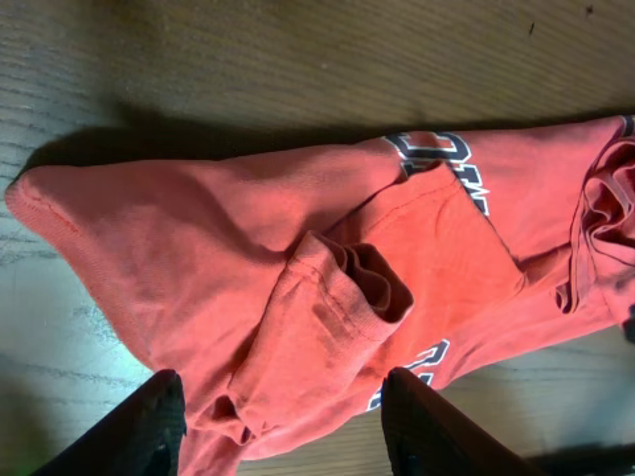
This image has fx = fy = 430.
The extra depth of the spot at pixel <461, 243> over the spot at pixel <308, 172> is 5.1 cm.
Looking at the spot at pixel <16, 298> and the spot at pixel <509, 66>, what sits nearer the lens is the spot at pixel <16, 298>.
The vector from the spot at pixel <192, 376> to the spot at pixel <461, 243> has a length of 15.0 cm.
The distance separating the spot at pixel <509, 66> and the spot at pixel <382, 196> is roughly 10.2 cm.
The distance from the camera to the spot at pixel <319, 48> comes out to 18.5 cm.
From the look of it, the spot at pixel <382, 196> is 20.4 cm from the camera.
